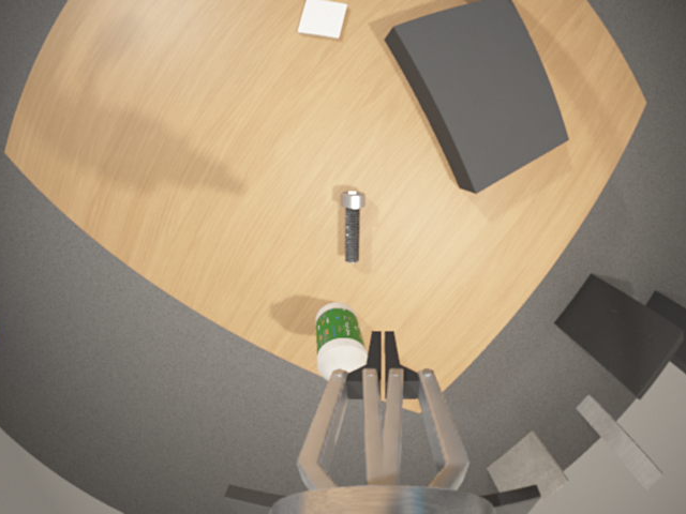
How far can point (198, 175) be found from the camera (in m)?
0.35

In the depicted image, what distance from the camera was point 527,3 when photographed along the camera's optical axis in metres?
0.28

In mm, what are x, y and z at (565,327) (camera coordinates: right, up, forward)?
(1205, -392, 1279)

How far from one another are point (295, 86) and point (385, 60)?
117 millimetres

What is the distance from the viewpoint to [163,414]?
134.1 cm

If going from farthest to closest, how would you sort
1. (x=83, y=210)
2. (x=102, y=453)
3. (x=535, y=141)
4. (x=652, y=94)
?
(x=102, y=453)
(x=652, y=94)
(x=83, y=210)
(x=535, y=141)

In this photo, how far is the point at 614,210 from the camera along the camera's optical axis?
45.50 inches

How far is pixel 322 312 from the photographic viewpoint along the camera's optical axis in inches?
16.45

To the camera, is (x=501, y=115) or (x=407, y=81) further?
(x=407, y=81)

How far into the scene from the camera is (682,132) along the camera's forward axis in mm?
992

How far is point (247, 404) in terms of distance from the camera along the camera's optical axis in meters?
1.34

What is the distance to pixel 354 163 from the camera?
36.1 centimetres

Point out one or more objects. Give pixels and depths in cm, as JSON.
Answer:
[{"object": "bottle", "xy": [339, 339], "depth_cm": 34.2}, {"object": "box", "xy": [480, 89], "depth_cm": 29.1}, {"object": "bolt", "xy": [352, 224], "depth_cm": 36.5}, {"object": "tile", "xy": [322, 18], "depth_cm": 28.5}]

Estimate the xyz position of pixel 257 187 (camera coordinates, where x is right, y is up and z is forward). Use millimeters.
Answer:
(-109, 86, 361)

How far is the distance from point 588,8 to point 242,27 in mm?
598

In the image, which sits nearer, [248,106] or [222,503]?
[248,106]

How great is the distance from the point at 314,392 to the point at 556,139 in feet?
4.54

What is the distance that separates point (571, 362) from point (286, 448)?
195.7 centimetres
